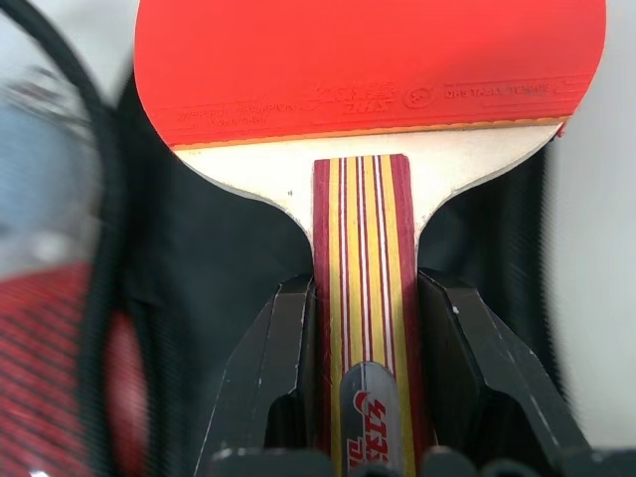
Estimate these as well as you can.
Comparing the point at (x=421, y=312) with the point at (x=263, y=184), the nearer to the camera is the point at (x=421, y=312).
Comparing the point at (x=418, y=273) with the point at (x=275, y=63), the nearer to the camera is the point at (x=418, y=273).
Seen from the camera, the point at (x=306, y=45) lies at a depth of 11.2 centimeters.
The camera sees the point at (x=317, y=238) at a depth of 9.3 centimeters.
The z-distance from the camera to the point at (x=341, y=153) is 10.6 centimeters.
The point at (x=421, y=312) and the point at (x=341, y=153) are 4.7 centimeters apart.
